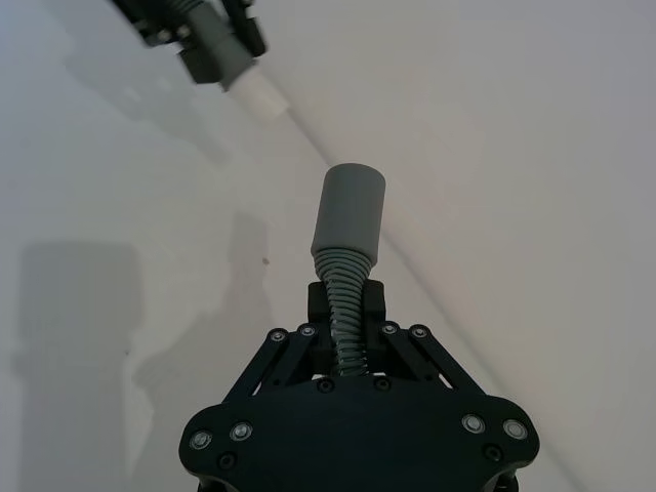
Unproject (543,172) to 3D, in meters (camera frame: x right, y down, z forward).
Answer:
(0.187, -0.064, 0.350)

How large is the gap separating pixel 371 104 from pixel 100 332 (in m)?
0.346

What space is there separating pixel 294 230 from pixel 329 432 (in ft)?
0.748

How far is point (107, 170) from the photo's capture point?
9.48 inches

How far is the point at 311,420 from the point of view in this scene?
4.20 inches

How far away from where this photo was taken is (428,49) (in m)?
0.382

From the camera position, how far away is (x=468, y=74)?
0.366 meters

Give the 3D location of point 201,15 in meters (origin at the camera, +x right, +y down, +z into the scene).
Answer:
(-0.052, -0.094, 0.163)

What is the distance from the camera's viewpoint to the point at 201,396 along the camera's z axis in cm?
20.9

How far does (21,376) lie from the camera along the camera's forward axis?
17.1cm

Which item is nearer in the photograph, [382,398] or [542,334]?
[382,398]

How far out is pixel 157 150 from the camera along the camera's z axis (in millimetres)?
271

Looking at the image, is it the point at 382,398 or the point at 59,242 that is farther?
the point at 59,242

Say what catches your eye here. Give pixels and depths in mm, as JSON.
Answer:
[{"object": "corrugated hose", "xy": [347, 329], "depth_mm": 154}]

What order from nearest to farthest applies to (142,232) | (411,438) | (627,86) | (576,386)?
(411,438) → (142,232) → (627,86) → (576,386)

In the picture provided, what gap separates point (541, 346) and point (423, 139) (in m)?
0.236

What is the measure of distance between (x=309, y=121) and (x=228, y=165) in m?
0.185

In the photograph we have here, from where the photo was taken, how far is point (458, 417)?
0.109 meters
